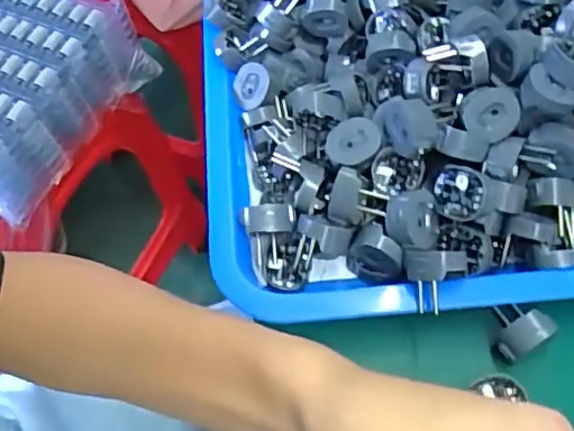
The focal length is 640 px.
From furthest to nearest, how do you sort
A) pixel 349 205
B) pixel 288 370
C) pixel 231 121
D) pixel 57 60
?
pixel 57 60
pixel 231 121
pixel 349 205
pixel 288 370

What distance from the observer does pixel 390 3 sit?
1.238 feet

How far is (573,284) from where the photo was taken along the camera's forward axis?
0.318 metres

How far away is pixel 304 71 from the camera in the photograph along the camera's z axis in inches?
15.34

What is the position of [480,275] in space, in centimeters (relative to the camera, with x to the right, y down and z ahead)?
(9.3, 2.8, 32.0)

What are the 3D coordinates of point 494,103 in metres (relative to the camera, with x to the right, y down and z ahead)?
(0.103, -0.056, 0.317)

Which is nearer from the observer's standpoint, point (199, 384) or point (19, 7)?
point (199, 384)

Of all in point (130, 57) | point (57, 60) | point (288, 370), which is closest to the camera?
point (288, 370)

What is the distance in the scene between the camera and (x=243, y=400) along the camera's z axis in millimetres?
272

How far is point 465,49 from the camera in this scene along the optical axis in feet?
1.062

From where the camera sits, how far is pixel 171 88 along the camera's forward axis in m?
1.059

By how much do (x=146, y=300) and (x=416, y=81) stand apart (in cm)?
17.6

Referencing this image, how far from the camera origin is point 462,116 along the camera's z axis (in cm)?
32.3

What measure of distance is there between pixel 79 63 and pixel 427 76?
0.437 metres

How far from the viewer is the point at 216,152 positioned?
0.374m

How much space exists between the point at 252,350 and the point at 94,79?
1.614 feet

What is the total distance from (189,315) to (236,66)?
0.157 meters

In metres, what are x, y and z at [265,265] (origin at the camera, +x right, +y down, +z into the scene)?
(-0.012, 0.025, 0.344)

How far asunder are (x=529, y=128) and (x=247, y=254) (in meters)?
0.158

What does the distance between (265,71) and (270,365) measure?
18.1 cm

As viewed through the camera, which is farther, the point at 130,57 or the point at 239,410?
the point at 130,57

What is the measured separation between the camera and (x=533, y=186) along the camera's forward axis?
331 mm

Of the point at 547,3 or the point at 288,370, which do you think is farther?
the point at 547,3
